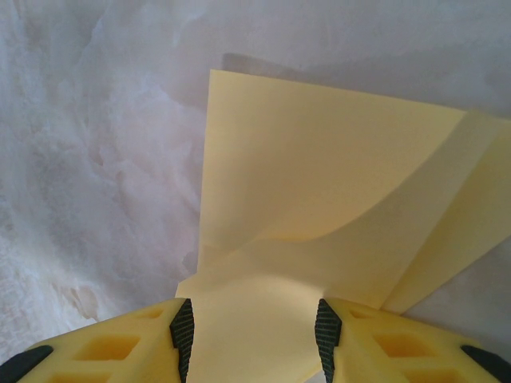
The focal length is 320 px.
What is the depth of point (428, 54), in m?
0.064
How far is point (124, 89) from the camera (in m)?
0.129
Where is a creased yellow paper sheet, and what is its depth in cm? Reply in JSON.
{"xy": [330, 183], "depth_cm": 8.3}
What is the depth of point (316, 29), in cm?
7.6
